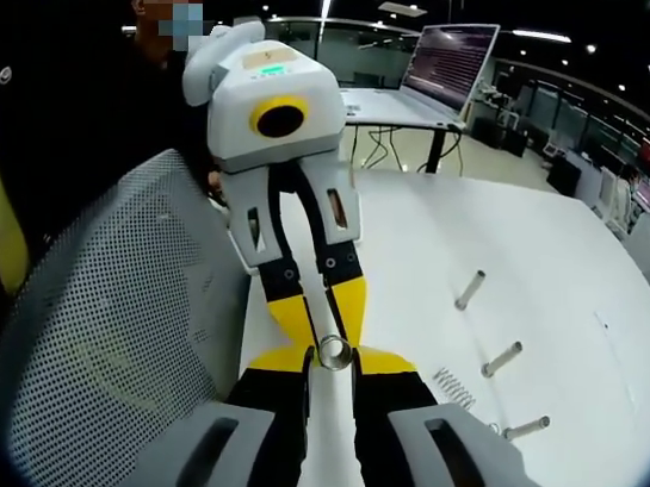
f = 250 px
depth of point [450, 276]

31 cm

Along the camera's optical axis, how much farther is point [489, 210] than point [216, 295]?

21 cm

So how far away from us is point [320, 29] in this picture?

403 cm

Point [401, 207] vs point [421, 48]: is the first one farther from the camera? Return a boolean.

false

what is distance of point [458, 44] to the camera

37 cm

